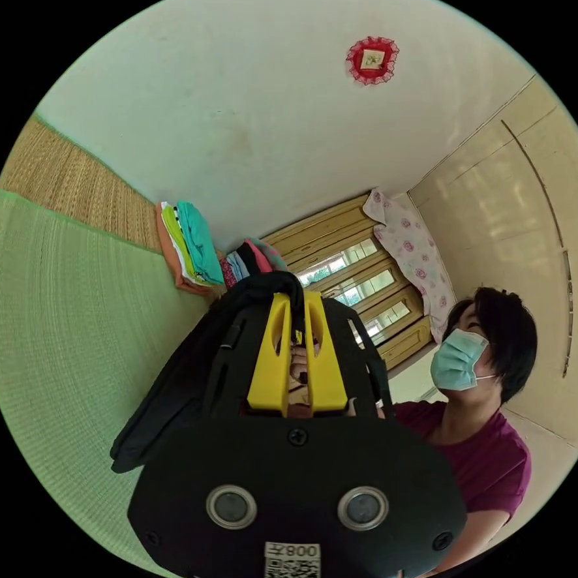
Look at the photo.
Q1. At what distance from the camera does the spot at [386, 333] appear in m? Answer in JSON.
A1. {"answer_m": 1.90}

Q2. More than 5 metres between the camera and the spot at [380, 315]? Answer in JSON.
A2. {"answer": false}

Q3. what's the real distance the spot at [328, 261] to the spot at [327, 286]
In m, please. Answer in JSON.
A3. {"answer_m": 0.28}

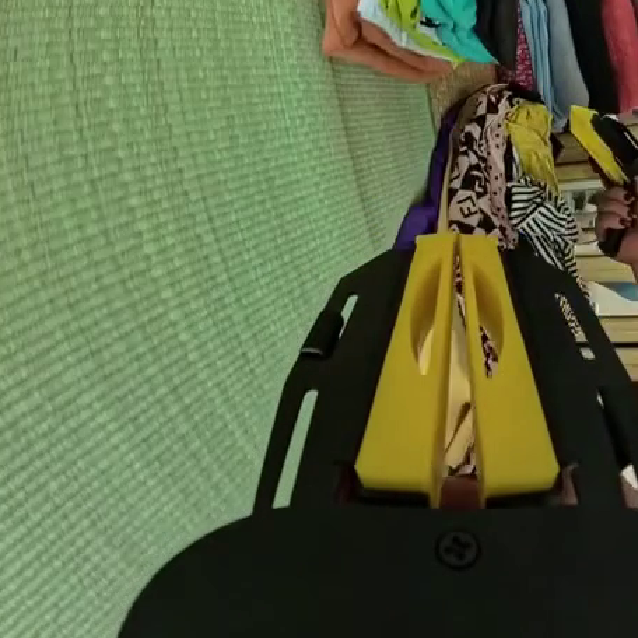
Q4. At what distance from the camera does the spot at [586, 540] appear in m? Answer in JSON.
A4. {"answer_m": 0.04}

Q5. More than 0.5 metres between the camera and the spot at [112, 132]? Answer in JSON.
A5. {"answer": false}

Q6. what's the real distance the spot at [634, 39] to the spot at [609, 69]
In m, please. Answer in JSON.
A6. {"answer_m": 0.11}

